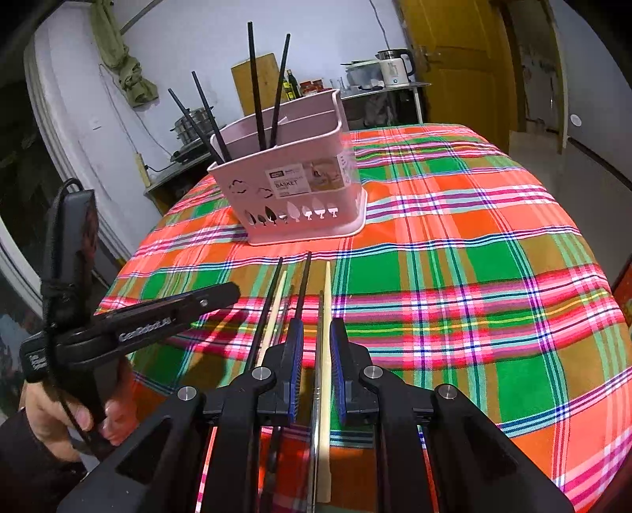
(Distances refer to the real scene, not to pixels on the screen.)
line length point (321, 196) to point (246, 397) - 19.9 cm
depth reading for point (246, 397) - 6.5 cm
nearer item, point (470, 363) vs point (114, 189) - Point (470, 363)
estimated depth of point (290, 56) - 118.4 cm
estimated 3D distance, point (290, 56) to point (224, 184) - 162.6 cm
